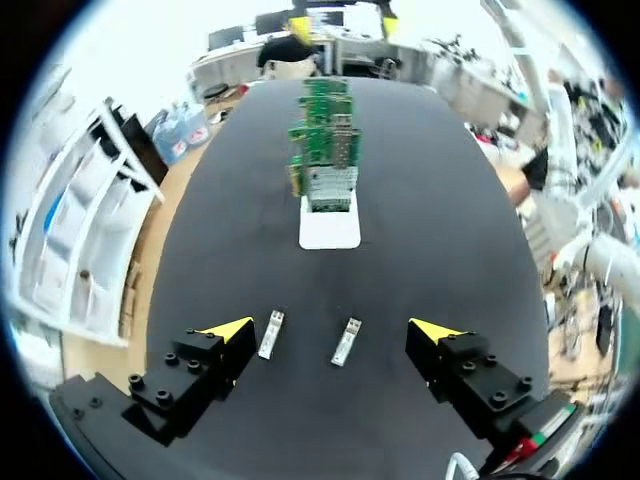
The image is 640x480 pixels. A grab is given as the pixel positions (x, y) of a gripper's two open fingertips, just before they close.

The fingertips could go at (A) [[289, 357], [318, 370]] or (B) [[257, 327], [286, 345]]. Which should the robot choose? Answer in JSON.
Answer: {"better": "B", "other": "misses"}

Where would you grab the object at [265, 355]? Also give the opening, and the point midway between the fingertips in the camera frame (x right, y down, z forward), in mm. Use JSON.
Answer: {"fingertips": [[258, 329], [286, 341]], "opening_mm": 36, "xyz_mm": [-68, 106, 224]}

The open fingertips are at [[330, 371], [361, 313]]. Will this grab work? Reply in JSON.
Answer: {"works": true}

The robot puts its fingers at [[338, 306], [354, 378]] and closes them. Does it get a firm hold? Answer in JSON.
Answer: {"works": false, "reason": "slips"}

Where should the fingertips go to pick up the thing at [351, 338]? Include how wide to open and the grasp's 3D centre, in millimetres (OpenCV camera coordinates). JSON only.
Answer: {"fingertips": [[331, 336], [361, 348]], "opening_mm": 37, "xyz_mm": [19, 112, 222]}

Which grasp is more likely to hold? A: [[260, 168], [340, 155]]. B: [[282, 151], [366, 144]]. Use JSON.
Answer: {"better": "B", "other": "finger_hits_object"}

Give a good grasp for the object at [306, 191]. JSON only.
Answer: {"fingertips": [[281, 147], [368, 146]]}

